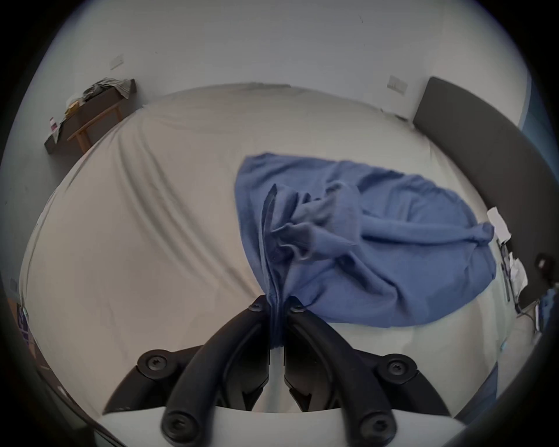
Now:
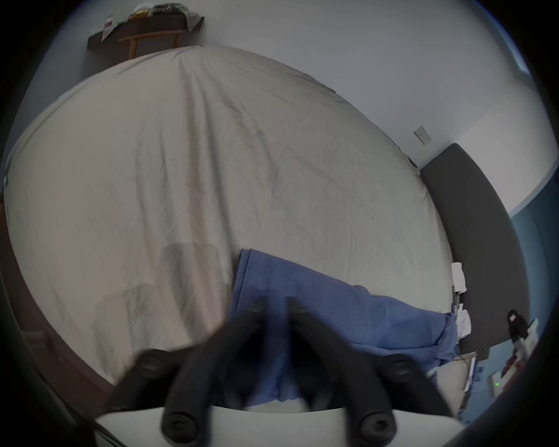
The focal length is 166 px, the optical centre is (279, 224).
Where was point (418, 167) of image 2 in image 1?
[409, 119]
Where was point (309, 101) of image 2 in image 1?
[252, 114]
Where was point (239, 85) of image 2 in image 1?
[166, 144]
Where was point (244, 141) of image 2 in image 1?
[162, 230]
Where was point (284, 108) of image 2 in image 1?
[216, 144]
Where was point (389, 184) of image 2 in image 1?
[383, 165]
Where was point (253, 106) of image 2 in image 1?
[177, 166]
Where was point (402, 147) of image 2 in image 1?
[384, 107]
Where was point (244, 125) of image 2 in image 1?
[162, 204]
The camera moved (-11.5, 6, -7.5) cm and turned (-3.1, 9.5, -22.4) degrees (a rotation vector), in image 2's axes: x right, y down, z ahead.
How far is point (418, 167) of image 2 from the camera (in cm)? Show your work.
Same point in image 1: (409, 119)
Lens distortion: too large to triangulate
Estimated depth ≈ 113.0 cm
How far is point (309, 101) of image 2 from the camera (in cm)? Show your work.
Same point in image 1: (252, 114)
Lens distortion: too large to triangulate
Estimated depth ≈ 48.0 cm
